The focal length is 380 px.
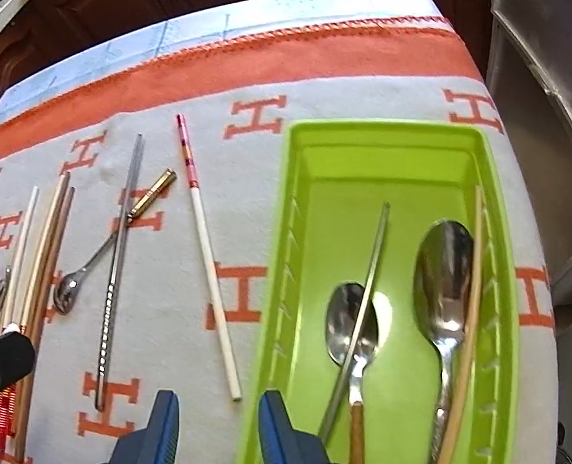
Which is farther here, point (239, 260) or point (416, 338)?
point (239, 260)

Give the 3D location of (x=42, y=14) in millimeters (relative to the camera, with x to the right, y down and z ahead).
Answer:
(-571, -602, 717)

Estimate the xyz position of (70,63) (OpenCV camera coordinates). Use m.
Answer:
(-0.304, -0.273, 0.469)

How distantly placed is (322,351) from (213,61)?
0.298 metres

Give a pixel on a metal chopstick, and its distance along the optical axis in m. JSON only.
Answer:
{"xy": [362, 303], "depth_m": 0.191}

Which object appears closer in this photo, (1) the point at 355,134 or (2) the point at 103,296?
(1) the point at 355,134

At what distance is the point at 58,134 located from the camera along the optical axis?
1.190ft

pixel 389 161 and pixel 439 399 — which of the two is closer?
pixel 439 399

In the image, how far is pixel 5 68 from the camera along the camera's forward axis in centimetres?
62.6

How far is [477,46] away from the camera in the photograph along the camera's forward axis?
0.854 m

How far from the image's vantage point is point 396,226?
8.92 inches

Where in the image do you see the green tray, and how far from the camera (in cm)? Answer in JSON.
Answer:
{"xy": [390, 135], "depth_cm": 21.6}

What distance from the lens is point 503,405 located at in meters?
0.133

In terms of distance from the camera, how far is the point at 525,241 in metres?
0.207

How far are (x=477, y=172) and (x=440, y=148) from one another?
0.088ft

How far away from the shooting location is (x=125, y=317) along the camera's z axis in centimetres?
23.2

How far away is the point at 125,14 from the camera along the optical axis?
2.561ft

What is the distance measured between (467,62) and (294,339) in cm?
28.7

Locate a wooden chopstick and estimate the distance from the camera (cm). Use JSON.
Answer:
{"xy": [476, 282], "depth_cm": 17.5}

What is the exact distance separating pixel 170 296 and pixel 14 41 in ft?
2.761
